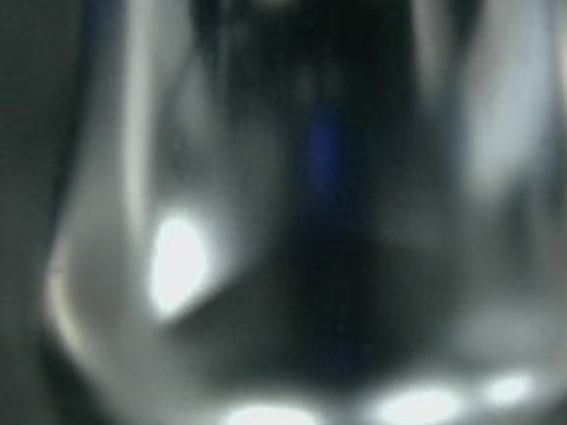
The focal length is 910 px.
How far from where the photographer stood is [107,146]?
133 millimetres

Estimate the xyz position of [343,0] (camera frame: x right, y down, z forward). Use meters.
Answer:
(0.008, -0.030, 0.132)

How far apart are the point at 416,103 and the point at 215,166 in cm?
3.0

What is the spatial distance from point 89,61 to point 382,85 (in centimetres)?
4.3

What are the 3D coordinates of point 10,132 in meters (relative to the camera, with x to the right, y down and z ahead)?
(-0.040, -0.012, 0.135)

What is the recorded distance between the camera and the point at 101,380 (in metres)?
0.128

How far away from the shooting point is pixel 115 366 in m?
0.129

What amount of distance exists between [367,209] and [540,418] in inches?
1.52

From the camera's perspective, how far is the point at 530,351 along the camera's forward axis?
12.9cm

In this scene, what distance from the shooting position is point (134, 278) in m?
0.130

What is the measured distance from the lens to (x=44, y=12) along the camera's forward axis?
0.135m

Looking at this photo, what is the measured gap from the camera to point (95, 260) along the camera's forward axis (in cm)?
13.1

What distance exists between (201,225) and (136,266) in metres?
0.011

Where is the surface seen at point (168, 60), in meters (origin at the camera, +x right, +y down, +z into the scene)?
(-0.017, -0.022, 0.133)

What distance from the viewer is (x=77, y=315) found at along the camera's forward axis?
130 millimetres

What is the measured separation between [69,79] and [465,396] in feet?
0.240

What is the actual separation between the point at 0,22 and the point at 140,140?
0.089ft

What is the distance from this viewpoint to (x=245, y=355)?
0.417ft
